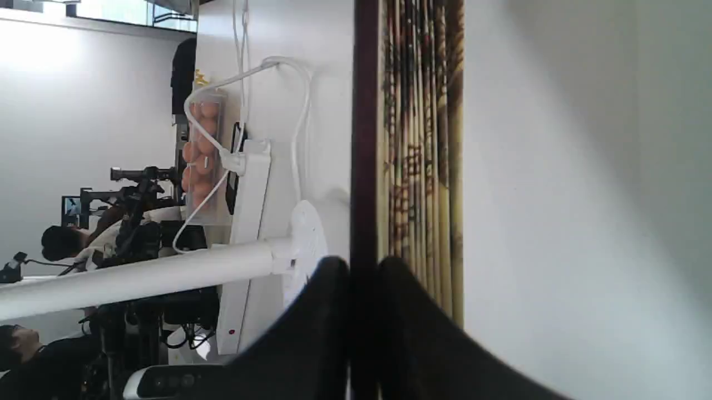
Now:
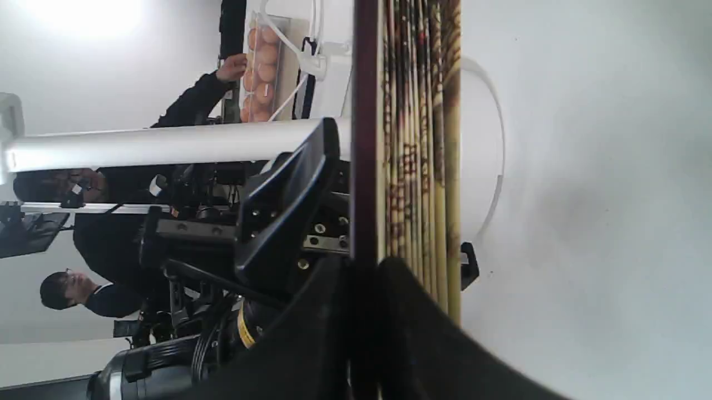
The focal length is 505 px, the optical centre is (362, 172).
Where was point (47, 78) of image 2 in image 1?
out of view
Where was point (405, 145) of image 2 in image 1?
moved
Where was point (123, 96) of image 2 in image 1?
[72, 151]
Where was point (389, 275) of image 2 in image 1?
on the gripper
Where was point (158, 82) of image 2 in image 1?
[108, 135]
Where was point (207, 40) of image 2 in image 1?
[160, 93]
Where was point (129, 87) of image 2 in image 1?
[78, 141]
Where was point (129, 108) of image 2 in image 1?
[78, 163]
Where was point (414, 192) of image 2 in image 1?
moved
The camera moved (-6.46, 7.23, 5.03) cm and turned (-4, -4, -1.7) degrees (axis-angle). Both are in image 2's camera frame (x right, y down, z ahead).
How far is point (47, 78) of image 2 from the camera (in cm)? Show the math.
In image 1: out of view, so can't triangulate
Estimated depth ≈ 323.4 cm
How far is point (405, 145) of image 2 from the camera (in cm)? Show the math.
In image 1: it moved, so can't triangulate
Estimated depth ≈ 12.5 cm
